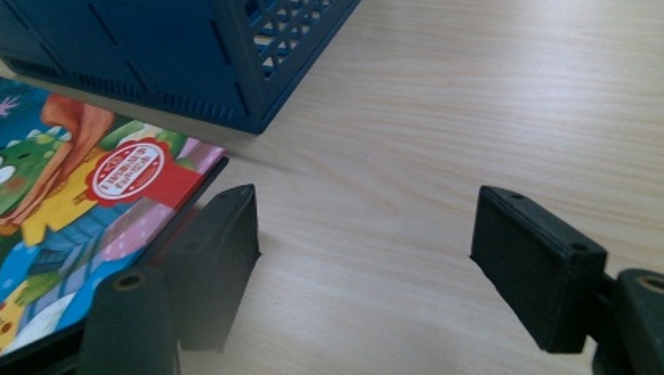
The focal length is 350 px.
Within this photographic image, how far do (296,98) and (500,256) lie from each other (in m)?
0.185

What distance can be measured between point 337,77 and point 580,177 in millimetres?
162

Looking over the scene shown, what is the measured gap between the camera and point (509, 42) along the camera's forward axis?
25.3 cm

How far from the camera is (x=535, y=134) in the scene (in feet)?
0.651

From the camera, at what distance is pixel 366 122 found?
0.718 ft

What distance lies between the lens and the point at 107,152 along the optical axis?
0.510 feet

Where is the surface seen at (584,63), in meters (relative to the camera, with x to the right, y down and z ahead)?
(0.171, -0.084, 0.231)

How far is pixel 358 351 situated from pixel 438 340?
0.033 metres

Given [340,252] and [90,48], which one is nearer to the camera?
[340,252]

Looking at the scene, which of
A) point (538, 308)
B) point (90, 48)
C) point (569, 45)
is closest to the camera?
point (538, 308)

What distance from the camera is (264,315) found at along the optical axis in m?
0.154

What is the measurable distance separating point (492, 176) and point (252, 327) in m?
0.142

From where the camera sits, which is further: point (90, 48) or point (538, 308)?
point (90, 48)

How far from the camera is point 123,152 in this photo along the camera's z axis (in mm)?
154

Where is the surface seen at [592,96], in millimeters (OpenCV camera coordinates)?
(162, -56, 212)

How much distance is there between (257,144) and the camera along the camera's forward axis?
217 mm

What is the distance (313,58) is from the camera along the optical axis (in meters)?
0.260

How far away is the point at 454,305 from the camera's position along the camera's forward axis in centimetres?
14.8

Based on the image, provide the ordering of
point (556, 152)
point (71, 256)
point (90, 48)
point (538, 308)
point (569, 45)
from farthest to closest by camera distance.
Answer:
point (569, 45) > point (90, 48) > point (556, 152) > point (71, 256) > point (538, 308)

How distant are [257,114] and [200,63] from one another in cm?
4.2

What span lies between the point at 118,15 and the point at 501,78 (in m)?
0.234

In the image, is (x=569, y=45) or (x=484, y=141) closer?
(x=484, y=141)

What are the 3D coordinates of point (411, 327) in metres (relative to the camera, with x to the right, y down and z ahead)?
(0.033, 0.058, 0.144)
